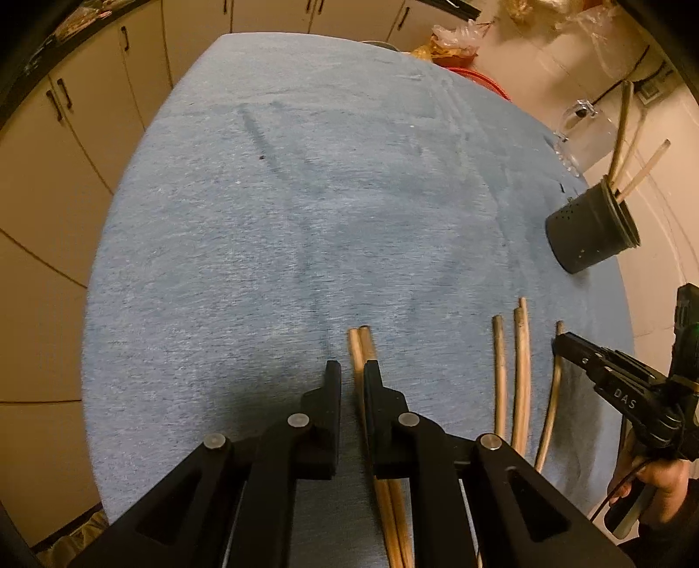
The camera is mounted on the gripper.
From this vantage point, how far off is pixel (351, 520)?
The distance between the camera and pixel (351, 520) comes out to 110 mm.

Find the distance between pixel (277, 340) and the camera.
The estimated depth of pixel (277, 340) from the camera is 129 mm.

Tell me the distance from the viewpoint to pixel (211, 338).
Measured from the camera, pixel (211, 338) is 120 mm away.

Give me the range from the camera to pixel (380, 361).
The distance between the lens and pixel (380, 361) is 140 mm.

